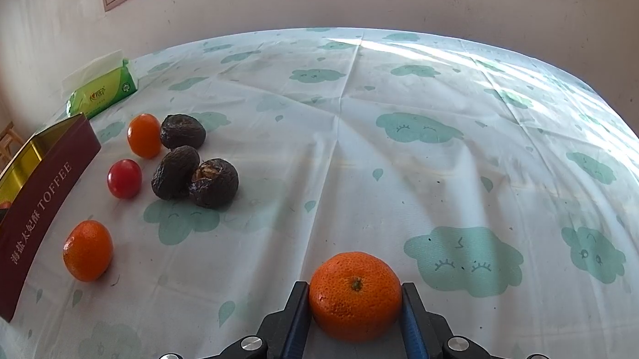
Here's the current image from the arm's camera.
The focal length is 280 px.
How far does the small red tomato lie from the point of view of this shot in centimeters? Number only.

15.6

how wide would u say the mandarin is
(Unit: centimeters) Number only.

3.6

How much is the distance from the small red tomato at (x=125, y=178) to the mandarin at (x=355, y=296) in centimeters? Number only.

18.5

